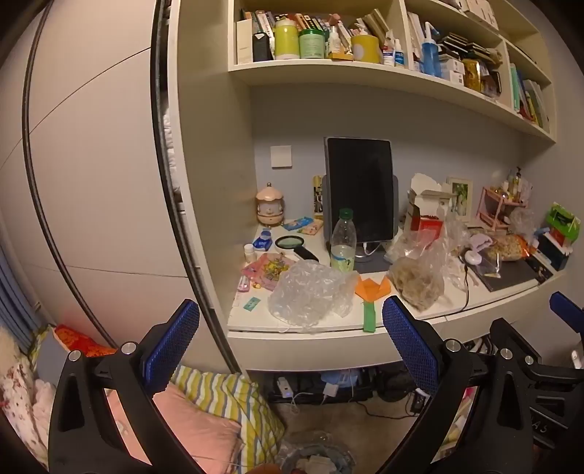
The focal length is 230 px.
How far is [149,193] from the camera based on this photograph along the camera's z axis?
39.1cm

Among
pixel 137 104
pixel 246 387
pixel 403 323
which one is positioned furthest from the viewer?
pixel 246 387

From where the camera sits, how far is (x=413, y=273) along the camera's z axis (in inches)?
19.03

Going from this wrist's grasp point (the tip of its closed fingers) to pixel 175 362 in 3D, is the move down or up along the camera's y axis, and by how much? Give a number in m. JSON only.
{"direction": "down", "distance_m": 0.022}

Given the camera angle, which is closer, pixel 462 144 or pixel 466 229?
pixel 466 229

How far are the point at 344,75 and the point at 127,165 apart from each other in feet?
2.242

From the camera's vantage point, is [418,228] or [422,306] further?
[418,228]

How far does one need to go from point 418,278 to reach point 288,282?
0.309 meters

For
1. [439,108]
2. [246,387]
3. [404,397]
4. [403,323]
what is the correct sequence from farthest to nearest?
[404,397] > [439,108] > [246,387] > [403,323]

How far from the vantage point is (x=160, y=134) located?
34.8 centimetres

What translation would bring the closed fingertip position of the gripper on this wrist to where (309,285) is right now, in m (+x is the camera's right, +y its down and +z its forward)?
(0.042, 0.070, 0.348)

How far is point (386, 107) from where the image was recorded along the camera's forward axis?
30.14 inches

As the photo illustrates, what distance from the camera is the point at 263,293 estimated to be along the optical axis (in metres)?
0.603

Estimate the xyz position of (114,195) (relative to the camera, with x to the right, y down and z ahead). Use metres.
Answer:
(-0.402, -0.094, 0.391)

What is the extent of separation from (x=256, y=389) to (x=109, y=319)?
2.086 feet

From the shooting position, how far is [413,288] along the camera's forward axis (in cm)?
48.3

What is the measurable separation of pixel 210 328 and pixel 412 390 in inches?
39.25

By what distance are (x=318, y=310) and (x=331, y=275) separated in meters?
0.084

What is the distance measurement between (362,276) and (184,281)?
49.5cm

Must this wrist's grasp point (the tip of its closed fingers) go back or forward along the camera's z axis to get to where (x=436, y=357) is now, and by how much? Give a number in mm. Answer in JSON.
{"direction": "back", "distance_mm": 67}

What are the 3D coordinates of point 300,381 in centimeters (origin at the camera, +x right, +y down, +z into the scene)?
(4.9, 68.3, 90.4)

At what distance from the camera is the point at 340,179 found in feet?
2.093

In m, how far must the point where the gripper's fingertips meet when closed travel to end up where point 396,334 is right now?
0.065

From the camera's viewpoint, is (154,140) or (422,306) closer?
(154,140)

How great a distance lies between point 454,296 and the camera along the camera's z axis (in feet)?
1.689

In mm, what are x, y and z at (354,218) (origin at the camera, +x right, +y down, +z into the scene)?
(194, -56, 663)

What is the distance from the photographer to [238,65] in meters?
0.476
